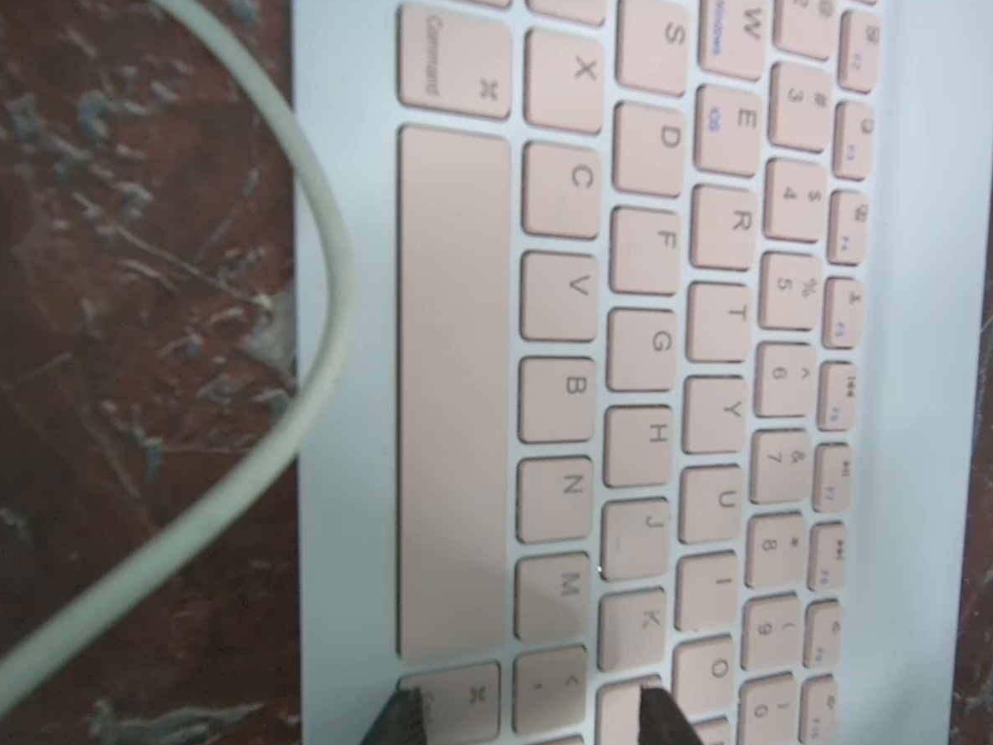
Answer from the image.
Aligning with the keyboard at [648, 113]. Lateral correction? Vertical correction? Tell me briefly. -> Just 22mm to the right and 85mm up.
Would a 36mm advance of the TCP along its approach vector fall short of the keyboard? (Y/N) -> Y
